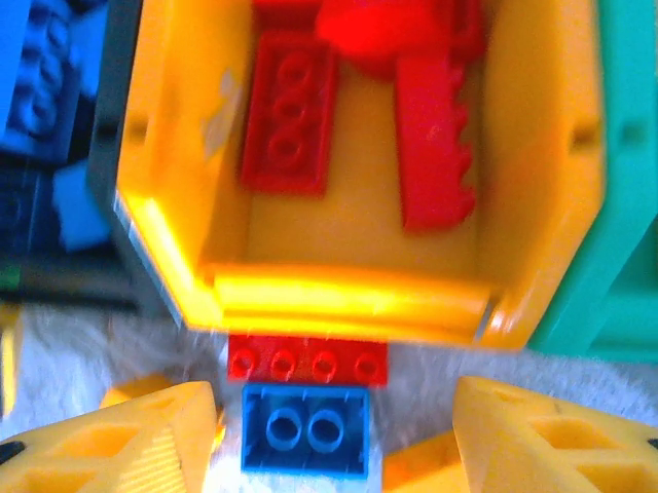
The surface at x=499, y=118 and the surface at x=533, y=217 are 1.8in apart.
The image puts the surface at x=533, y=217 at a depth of 3.9in.
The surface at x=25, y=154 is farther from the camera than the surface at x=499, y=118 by 1.3in.
